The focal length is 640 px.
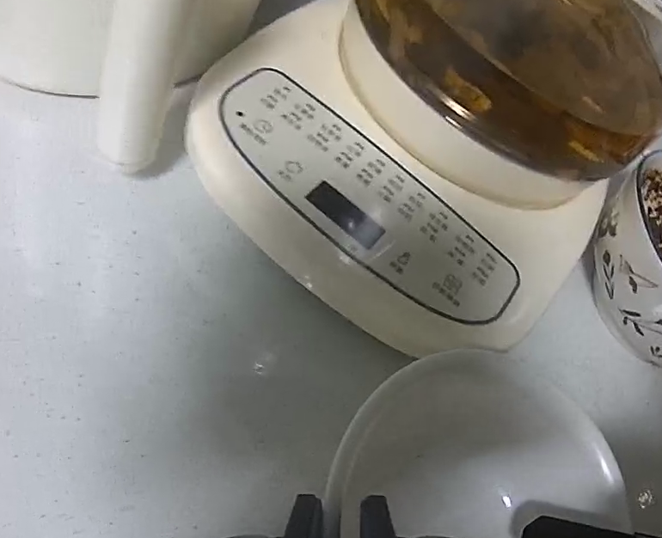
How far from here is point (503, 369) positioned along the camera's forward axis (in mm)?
193

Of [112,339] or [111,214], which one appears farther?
[111,214]

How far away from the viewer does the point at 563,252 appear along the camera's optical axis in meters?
0.278

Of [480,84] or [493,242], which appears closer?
[480,84]

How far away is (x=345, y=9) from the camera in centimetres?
30.3

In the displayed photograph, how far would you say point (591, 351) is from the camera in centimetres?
30.4

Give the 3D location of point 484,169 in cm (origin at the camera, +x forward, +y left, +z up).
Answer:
(25.6, -6.2, 4.2)

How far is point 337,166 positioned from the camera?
249 mm

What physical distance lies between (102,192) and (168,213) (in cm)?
2.8

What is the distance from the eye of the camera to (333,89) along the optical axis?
271 millimetres

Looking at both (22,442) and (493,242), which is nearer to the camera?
(22,442)

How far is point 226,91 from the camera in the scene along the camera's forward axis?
0.248 m

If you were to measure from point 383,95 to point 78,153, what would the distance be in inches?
5.01

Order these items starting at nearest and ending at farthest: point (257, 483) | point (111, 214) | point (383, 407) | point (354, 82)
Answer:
point (383, 407)
point (257, 483)
point (111, 214)
point (354, 82)

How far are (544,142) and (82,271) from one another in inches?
7.19

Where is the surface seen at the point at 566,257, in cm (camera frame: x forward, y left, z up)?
(27.8, -10.6, 0.7)

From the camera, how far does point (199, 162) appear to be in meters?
0.235

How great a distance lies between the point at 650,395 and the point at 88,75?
313mm

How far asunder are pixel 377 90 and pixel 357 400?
126 millimetres

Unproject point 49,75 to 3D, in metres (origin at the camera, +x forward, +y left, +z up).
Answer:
(0.248, 0.119, 0.086)

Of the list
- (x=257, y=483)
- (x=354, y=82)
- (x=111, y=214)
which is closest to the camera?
(x=257, y=483)

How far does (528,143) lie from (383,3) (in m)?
0.080

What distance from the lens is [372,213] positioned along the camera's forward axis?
0.243 meters
